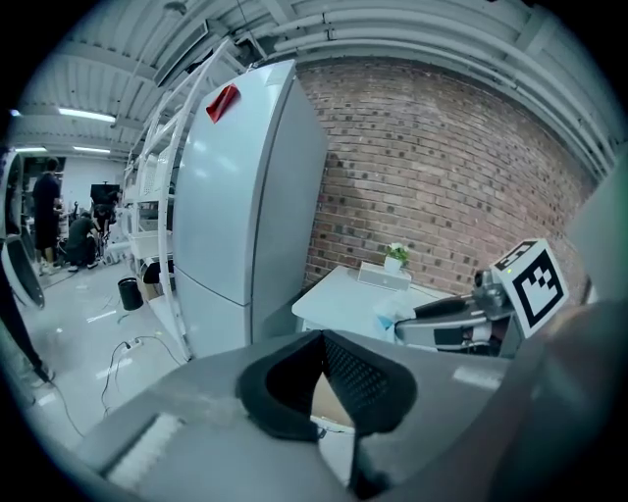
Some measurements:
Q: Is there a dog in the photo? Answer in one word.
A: No
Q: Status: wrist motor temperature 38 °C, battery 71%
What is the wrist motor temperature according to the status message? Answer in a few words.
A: 38 °C
Q: Figure out whether the spot at pixel <388, 321> or the point at <320, 197> is nearer the camera.
A: The spot at pixel <388, 321>.
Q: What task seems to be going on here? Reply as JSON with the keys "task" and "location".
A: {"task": "handling a pale, soft-looking item with a gripper", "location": "white table"}
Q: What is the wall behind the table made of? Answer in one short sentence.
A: The wall is made of brick.
